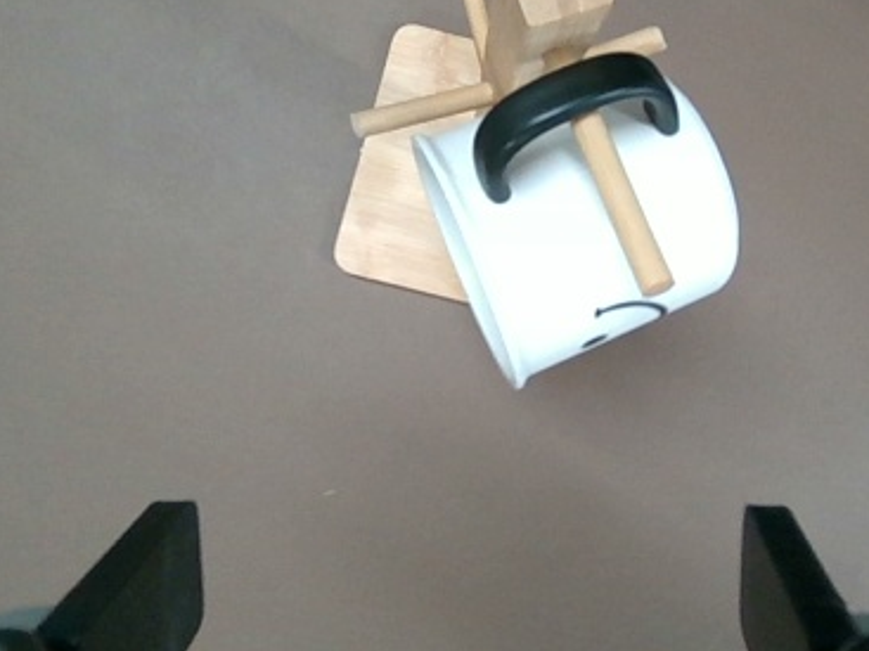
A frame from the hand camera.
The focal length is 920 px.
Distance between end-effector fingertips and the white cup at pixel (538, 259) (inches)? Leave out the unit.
5.0

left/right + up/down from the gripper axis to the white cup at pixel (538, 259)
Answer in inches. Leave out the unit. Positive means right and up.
0.5, 1.4

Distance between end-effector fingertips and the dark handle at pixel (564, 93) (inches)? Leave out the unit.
5.3

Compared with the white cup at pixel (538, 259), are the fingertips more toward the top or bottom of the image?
bottom

